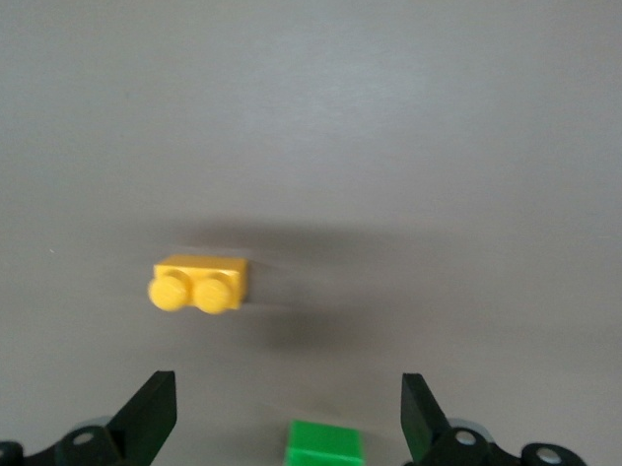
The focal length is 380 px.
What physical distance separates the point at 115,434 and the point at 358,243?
23.3cm

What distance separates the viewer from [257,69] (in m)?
0.293

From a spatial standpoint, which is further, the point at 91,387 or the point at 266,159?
the point at 91,387

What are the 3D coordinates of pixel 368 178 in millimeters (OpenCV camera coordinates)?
(46, -44, 307)

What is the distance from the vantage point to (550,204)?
1.020ft

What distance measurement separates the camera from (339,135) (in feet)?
0.989

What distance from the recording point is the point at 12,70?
292 mm

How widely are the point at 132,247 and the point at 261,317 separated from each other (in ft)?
0.402

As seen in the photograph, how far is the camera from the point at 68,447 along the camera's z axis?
0.326 ft

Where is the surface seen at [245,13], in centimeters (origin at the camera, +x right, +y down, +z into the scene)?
(-4.9, -16.4, 28.6)

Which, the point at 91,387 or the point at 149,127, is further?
the point at 91,387

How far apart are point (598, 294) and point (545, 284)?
49mm

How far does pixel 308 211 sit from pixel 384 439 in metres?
0.225

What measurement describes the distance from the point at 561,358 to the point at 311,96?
12.37 inches

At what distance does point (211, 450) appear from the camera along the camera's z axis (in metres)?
0.351

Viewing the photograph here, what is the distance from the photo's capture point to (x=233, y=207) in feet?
1.022

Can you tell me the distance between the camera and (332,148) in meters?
0.303

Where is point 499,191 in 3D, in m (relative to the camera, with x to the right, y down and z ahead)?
(0.154, -0.034, 0.309)

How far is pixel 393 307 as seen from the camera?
1.073 feet

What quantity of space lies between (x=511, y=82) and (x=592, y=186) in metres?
0.110

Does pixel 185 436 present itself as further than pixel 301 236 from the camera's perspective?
Yes
